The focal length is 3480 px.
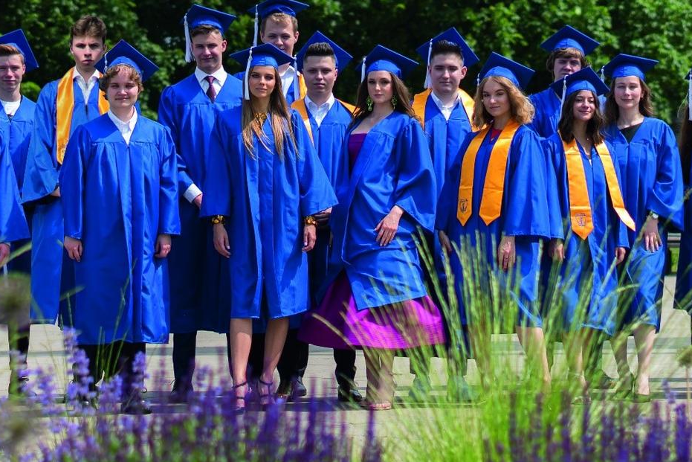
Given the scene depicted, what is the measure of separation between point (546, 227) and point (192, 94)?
241cm

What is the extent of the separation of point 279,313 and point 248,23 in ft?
111

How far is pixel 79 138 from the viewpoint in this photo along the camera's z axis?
1790 centimetres

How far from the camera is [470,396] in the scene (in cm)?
1087

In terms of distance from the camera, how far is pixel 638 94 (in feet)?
62.6

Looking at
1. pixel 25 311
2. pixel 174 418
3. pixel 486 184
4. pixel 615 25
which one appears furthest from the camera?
pixel 615 25

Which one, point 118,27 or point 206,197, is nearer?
point 206,197

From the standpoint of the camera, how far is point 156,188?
17.7m

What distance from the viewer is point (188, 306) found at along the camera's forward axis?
1859 cm

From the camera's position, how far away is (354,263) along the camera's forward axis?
58.0ft

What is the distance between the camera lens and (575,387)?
1038 centimetres

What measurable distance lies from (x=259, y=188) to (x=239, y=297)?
0.56 metres

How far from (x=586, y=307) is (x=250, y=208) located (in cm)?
529

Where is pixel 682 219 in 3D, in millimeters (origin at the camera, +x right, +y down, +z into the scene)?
(1874, -66, 19367)

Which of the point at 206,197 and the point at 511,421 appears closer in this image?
the point at 511,421

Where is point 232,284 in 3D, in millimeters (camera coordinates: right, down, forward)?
(-577, 271, 17639)

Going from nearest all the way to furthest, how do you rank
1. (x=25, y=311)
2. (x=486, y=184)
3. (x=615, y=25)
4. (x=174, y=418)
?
(x=174, y=418), (x=25, y=311), (x=486, y=184), (x=615, y=25)

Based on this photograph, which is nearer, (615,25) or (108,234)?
(108,234)

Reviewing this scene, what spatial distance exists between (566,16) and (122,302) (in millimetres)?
32810

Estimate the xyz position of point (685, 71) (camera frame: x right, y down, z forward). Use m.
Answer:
(4.73, -2.21, 48.42)

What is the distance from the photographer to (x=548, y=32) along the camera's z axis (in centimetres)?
4747

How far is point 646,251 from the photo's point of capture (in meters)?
18.3

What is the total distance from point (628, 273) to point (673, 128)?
8119 mm
